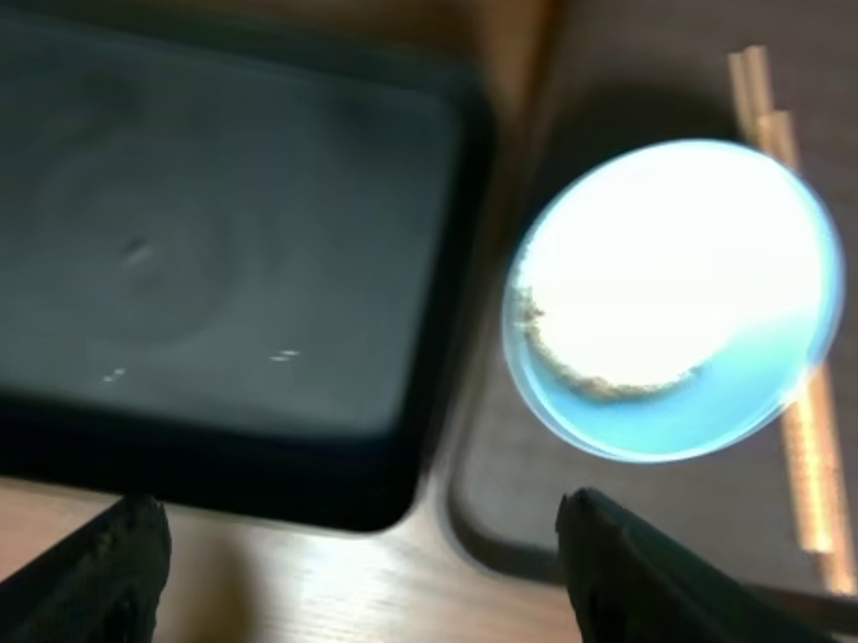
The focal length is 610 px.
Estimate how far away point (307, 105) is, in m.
0.245
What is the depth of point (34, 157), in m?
0.246
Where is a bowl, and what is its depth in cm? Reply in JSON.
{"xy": [672, 288], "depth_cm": 25.5}
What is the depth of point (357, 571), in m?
0.298
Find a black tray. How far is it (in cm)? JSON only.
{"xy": [131, 251], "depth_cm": 25.6}
